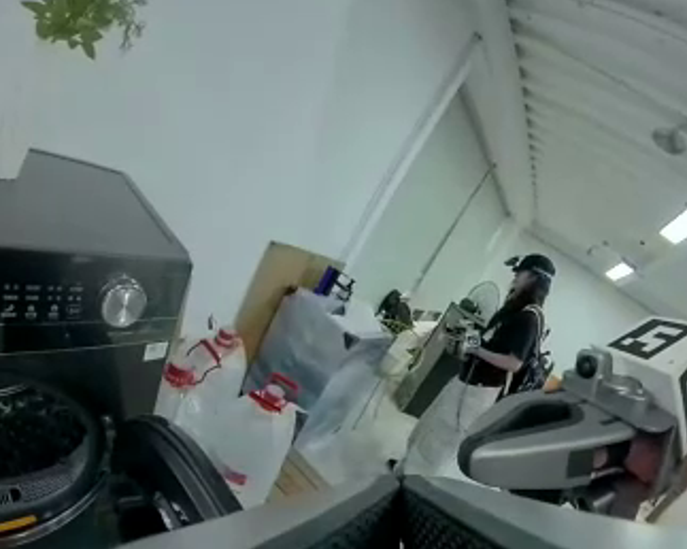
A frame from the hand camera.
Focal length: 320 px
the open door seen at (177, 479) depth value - 1.0 ft
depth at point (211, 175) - 3.9 ft
